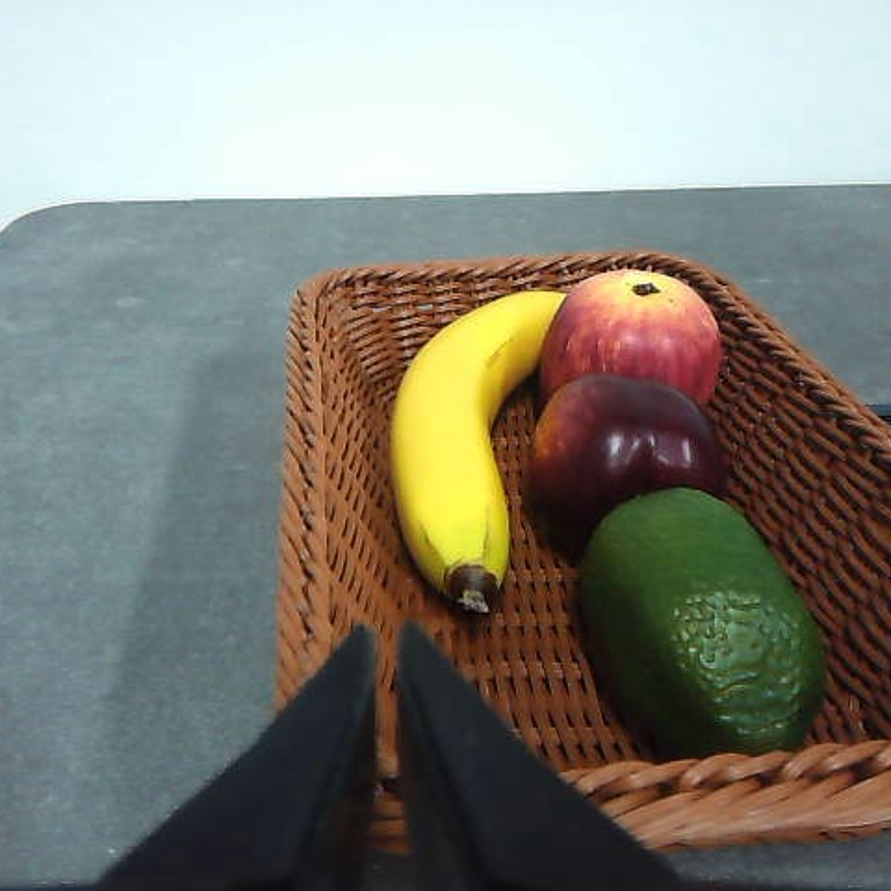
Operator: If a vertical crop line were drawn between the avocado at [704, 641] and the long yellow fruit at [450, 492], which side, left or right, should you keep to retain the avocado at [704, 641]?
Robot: right
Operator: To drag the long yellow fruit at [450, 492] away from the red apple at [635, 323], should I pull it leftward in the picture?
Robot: yes
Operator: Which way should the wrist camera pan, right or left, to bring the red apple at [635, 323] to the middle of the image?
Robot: right
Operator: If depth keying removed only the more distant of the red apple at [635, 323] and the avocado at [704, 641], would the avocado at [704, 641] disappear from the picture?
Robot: no
